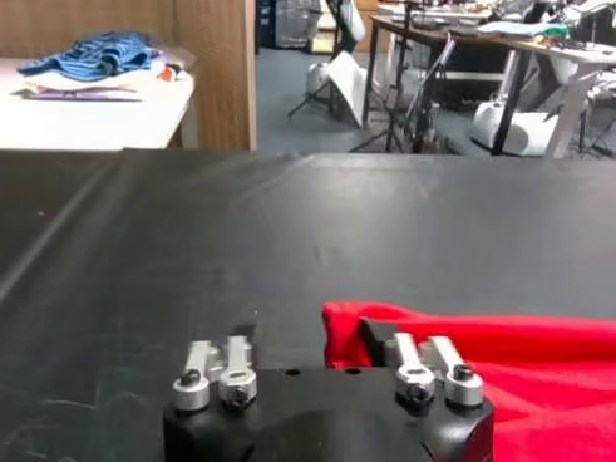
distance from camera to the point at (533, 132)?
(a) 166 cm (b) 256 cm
b
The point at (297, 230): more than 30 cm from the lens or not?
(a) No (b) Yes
b
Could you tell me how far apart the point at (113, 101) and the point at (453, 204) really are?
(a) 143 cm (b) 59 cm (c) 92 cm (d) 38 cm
b
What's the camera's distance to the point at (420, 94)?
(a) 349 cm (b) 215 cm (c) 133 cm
b
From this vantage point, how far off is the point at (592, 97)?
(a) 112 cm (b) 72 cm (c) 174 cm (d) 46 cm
c
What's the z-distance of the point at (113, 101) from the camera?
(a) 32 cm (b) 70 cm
b
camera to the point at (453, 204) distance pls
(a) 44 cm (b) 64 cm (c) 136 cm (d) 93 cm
a
